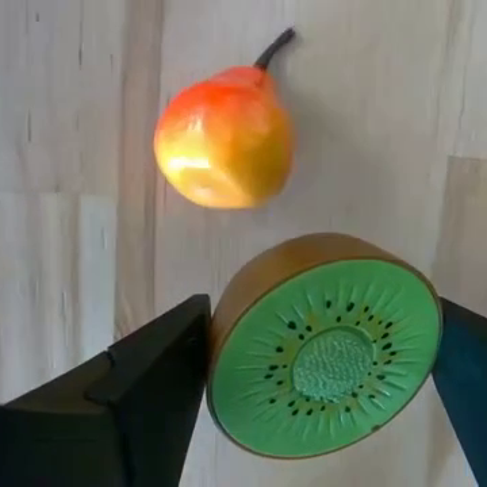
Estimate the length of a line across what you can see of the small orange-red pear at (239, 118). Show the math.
True size ~ 3.0 cm
Edges: (159, 117), (290, 119)
Size in the image = sqrt((290 - 159)**2 + (119 - 117)**2) = 131 px
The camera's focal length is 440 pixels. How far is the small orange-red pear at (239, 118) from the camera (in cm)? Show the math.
Distance from the camera = focal length * true size / size in the image = 440 * 3.0 / 131 = 10.1 cm
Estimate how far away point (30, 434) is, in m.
0.04
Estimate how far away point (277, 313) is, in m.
0.08
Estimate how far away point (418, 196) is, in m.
0.13
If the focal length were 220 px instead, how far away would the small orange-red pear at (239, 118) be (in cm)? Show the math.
Distance from the camera = focal length * true size / size in the image = 220 * 3.0 / 131 = 5.0 cm
